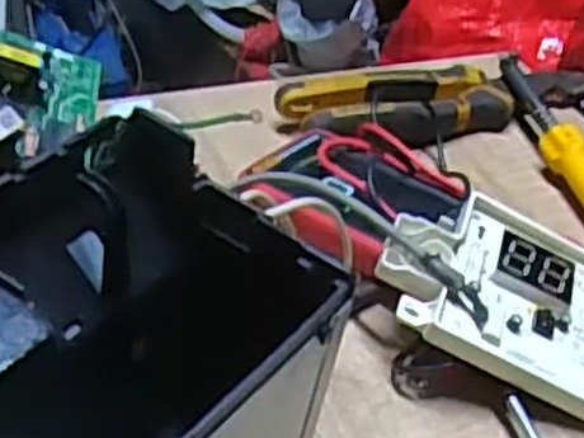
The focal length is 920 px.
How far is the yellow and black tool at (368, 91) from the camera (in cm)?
59.9
